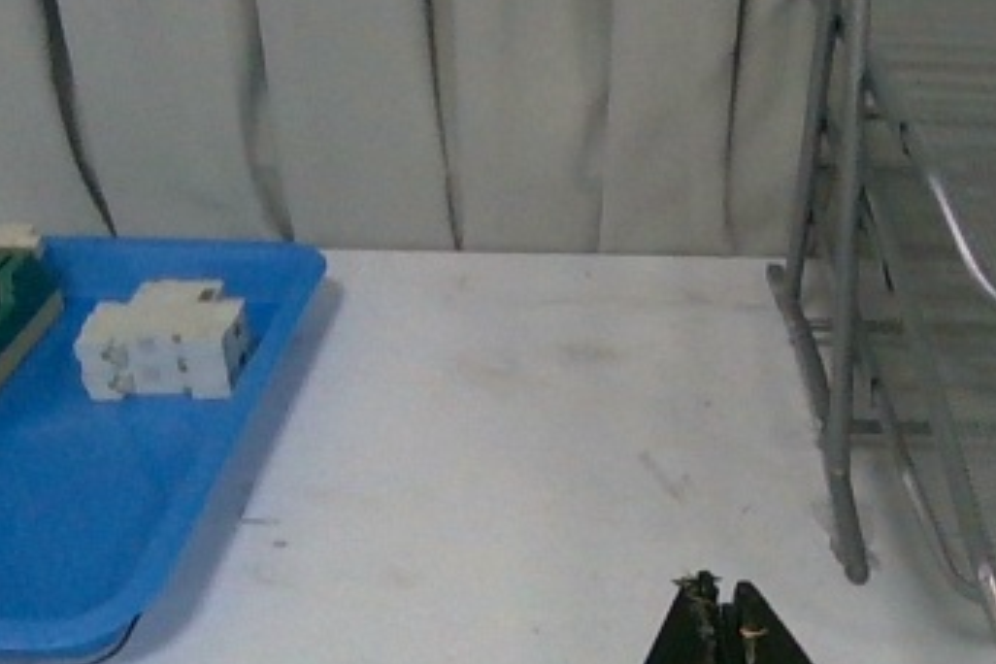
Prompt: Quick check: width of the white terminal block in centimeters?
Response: 8.3 cm.

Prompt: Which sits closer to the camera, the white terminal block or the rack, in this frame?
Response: The rack.

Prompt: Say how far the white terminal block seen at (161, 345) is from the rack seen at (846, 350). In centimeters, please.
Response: 33.4 cm.

